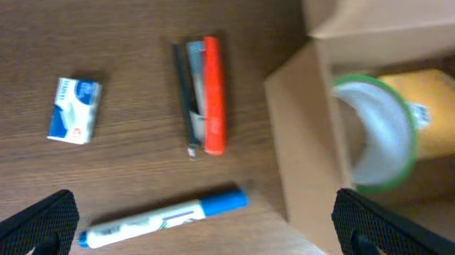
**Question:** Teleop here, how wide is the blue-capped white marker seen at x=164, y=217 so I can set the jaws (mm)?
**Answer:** 17 mm.

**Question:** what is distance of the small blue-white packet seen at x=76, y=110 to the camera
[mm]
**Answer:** 220 mm.

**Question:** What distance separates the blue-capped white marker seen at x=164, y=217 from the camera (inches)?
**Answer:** 8.4 in.

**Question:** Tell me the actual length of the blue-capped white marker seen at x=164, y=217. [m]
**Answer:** 0.141 m.

